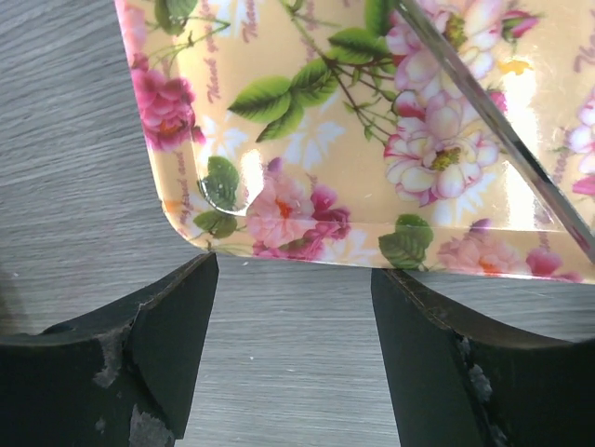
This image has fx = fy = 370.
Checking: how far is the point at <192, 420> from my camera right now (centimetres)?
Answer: Approximately 22.6 centimeters
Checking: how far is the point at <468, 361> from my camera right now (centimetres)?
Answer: Approximately 6.6 centimeters
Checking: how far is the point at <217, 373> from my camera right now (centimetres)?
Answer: Approximately 20.1 centimeters
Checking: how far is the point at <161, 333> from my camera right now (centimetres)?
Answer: Approximately 9.3 centimeters
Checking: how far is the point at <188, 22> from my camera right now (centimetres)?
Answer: Approximately 12.6 centimeters
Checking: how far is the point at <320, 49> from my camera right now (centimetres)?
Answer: Approximately 12.0 centimeters
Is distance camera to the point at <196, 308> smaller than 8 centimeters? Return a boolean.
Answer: False
